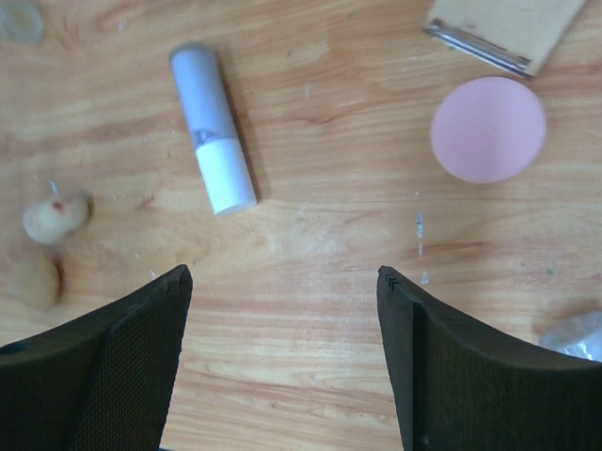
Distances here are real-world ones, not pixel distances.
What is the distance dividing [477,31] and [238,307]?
0.23 m

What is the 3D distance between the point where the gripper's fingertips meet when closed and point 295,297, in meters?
0.13

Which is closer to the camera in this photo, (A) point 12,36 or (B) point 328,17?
(B) point 328,17

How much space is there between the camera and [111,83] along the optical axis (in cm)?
33.6

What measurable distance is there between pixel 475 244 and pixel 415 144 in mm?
67

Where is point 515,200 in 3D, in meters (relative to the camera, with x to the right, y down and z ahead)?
(0.116, -0.013, 0.218)

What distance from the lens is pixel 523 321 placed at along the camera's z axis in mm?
219

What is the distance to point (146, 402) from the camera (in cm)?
10.5

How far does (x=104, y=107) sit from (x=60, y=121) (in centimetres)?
5.8

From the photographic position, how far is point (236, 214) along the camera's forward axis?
292 mm

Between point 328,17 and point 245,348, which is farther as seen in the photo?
point 245,348

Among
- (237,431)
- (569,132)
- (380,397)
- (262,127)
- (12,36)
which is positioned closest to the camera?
(569,132)

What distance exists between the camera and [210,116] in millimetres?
264

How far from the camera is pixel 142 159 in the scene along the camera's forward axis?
0.33 metres

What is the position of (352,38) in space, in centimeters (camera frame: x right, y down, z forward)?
(3.2, -11.7, 25.0)

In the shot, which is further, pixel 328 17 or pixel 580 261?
pixel 328 17

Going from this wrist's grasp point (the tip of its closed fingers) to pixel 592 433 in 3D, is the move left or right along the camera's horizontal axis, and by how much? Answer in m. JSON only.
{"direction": "right", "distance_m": 0.039}

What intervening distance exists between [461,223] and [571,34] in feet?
0.36

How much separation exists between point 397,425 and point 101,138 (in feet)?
1.05

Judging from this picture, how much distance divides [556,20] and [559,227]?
0.340 feet

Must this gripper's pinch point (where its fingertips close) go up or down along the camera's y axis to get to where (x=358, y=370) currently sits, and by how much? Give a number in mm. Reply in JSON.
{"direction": "down", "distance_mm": 75}

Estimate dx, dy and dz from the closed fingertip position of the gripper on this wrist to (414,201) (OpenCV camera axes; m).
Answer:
(0.073, -0.033, 0.091)

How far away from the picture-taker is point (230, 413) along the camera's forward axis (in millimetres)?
303

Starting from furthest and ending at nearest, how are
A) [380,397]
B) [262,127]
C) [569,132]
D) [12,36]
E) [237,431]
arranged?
[12,36]
[237,431]
[262,127]
[380,397]
[569,132]

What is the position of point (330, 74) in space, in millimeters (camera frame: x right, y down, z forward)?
(19, -96, 257)

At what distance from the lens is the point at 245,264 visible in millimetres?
291

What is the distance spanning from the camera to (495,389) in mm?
60
